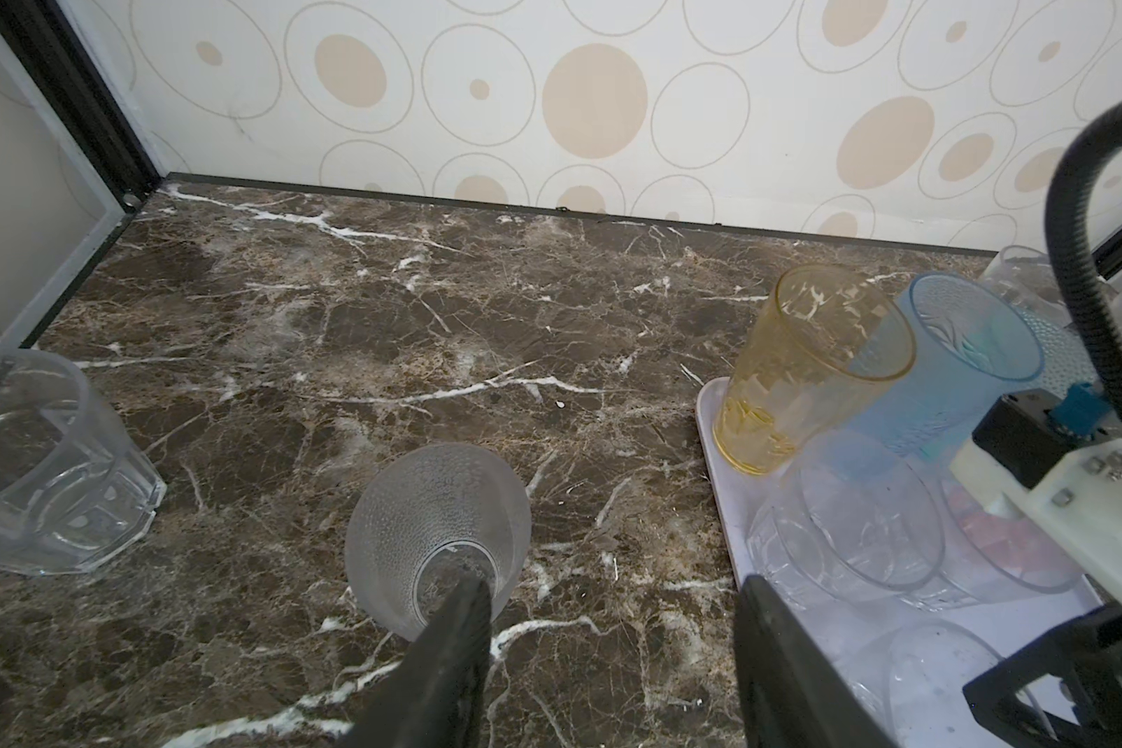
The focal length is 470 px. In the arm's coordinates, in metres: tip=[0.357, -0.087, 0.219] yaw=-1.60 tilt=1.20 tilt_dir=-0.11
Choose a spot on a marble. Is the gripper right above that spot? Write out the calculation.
Marble: pixel (295, 334)
Spot straight below the gripper: (529, 721)
Offset right in the picture ≈ -0.202 m
Offset up in the picture ≈ 0.222 m
Picture right, in the arm's axes = (cos(yaw), sin(yaw)) = (cos(-1.60), sin(-1.60)) = (-0.029, -1.000)
Picture up, in the arm's axes = (-sin(yaw), cos(yaw)) = (1.000, -0.029)
Move = offset right · picture right + offset up · picture up = -0.202 · (-0.029, -1.000) + 0.222 · (1.000, -0.029) = (0.228, 0.196) m
Goal = tip + move = (0.357, -0.087) + (0.228, 0.196) = (0.585, 0.109) m
Length of the move = √(0.228² + 0.196²) = 0.301 m
Lined up (within 0.02 m)? 0.301 ≥ 0.02, so no
